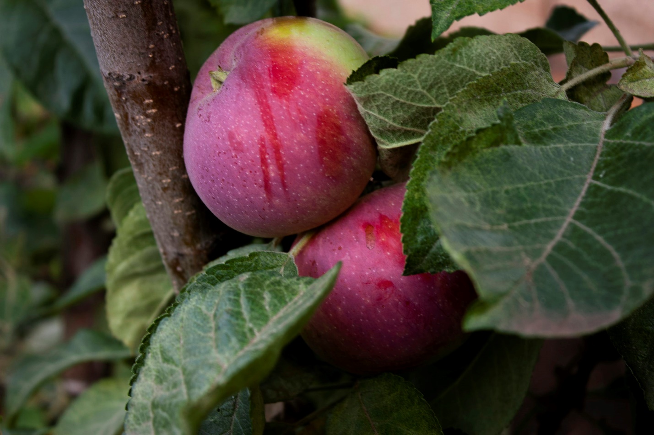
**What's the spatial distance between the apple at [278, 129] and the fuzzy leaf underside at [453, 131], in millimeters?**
It's about 55 mm.

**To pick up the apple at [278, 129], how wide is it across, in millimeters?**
That'd be about 72 mm.

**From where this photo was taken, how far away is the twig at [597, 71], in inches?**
Looks like 10.0 in.

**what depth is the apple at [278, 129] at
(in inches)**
The camera is 9.7 in from the apple at [278, 129].

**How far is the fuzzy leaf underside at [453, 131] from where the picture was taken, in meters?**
Somewhere near 0.234 m.

